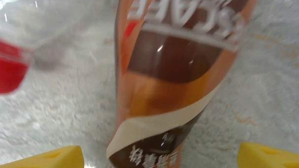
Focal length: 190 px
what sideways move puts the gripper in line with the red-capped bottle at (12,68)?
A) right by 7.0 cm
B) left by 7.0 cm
B
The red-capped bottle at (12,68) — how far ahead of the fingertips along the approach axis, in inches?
0.6 in.
